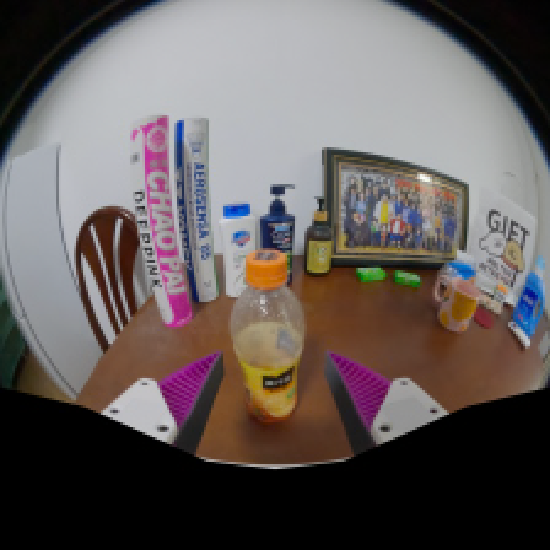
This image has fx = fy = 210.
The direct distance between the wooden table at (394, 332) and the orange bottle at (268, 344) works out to 327 millimeters.
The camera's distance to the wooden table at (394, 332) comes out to 370 millimeters.
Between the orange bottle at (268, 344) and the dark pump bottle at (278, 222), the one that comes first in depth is the orange bottle.
